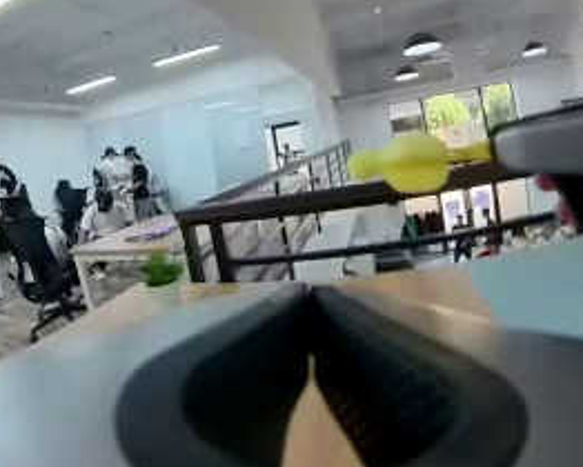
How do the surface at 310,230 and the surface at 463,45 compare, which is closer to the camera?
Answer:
the surface at 310,230
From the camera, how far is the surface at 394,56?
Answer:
~5.8 m
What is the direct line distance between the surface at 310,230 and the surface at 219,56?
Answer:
~4.0 m
